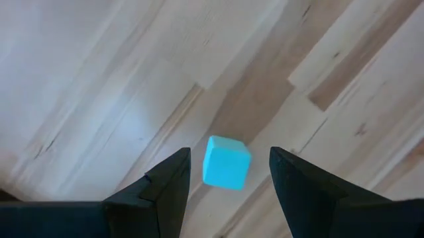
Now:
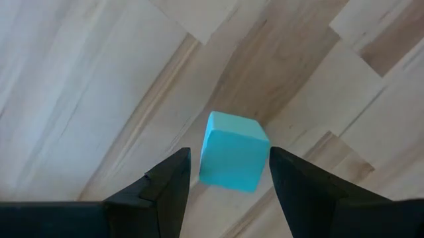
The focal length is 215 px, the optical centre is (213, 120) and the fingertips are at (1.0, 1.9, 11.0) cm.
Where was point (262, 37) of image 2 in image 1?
[244, 87]
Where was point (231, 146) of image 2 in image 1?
[226, 158]
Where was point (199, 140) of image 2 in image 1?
[201, 156]
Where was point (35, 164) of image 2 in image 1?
[76, 175]
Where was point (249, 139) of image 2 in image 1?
[237, 154]
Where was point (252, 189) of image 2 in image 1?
[240, 188]
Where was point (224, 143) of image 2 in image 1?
[220, 157]
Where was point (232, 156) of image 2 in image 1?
[227, 164]
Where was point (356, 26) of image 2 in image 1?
[304, 80]
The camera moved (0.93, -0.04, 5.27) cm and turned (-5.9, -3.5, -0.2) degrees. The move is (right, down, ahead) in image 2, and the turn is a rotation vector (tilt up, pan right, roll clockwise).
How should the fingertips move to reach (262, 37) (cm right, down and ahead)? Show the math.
In image 1: (244, 87)
Lens distortion: small
With the camera's turn undone = (244, 87) rotated by (5.9, 3.5, 0.2) degrees = (259, 64)
Parallax in y = 64 - 37 = 27 px
Pixels from centre = 64 - 120 = -56 px
Depth = (focal length * move down - pixels from centre * move ahead) / parallax = (215 * (-0.04) - (-56) * 5.27) / 27 = (-8.6 - (-295.12)) / 27 = 286.52 / 27 = 10.6 cm
Right of the camera = (x - centre x) * depth / focal length = (262 - 213) * 10.6 / 215 = 2.4 cm
Down from the camera = (y - centre y) * depth / focal length = (37 - 120) * 10.6 / 215 = -4.1 cm
Offset = (right, down, depth) - fingertips = (2.4, -4.1, 10.6) - (1.0, 1.9, 11.0) = (1.4, -6.0, -0.4) cm
Between the fingers? no
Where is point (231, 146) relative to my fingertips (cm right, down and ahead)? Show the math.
In image 1: (226, 158)
Lens distortion: small
With the camera's turn undone = (226, 158) rotated by (5.9, 3.5, 0.2) degrees = (239, 136)
Parallax in y = 136 - 146 = -10 px
Pixels from centre = 136 - 120 = 16 px
Depth = (focal length * move down - pixels from centre * move ahead) / parallax = (215 * (-0.04) - 16 * 5.27) / (-10) = (-8.6 - 84.32) / (-10) = -92.92 / (-10) = 9.3 cm
Right of the camera = (x - centre x) * depth / focal length = (231 - 213) * 9.3 / 215 = 0.8 cm
Down from the camera = (y - centre y) * depth / focal length = (146 - 120) * 9.3 / 215 = 1.1 cm
Offset = (right, down, depth) - fingertips = (0.8, 1.1, 9.3) - (1.0, 1.9, 11.0) = (-0.2, -0.8, -1.7) cm
Between the fingers? maybe
